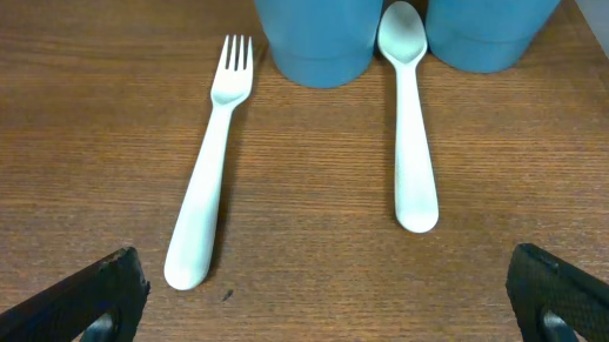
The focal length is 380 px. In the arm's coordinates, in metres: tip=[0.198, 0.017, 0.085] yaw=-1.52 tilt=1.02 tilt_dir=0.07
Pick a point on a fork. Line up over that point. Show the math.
Fork: pixel (192, 242)
Where the gripper would land: (336, 315)
Offset right in the image: about -0.071 m
Offset up in the image: about 0.032 m
Image right, in the arm's axes = (cos(yaw), sin(yaw)) = (cos(-1.52), sin(-1.52)) = (0.051, -0.999)
Image up, in the arm's axes = (-sin(yaw), cos(yaw)) = (0.999, 0.051)
Move = offset right * image right + offset up * image up = -0.071 * (0.051, -0.999) + 0.032 * (0.999, 0.051) = (0.028, 0.073) m
Target = tip + move = (0.198, 0.017) + (0.028, 0.073) = (0.226, 0.090) m
Distance to move = sqrt(0.028^2 + 0.073^2) = 0.078 m
Already lined up (within 0.02 m)? 0.078 >= 0.02, so no
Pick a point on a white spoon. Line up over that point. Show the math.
White spoon: pixel (403, 44)
Where the gripper would land: (336, 315)
Offset right in the image: about 0.046 m
Offset up in the image: about 0.165 m
Image right, in the arm's axes = (cos(yaw), sin(yaw)) = (cos(-1.52), sin(-1.52)) = (0.051, -0.999)
Image up, in the arm's axes = (-sin(yaw), cos(yaw)) = (0.999, 0.051)
Move = offset right * image right + offset up * image up = 0.046 * (0.051, -0.999) + 0.165 * (0.999, 0.051) = (0.167, -0.038) m
Target = tip + move = (0.198, 0.017) + (0.167, -0.038) = (0.365, -0.021) m
Distance to move = sqrt(0.167^2 + (-0.038)^2) = 0.171 m
Already lined up (within 0.02 m)? 0.171 >= 0.02, so no
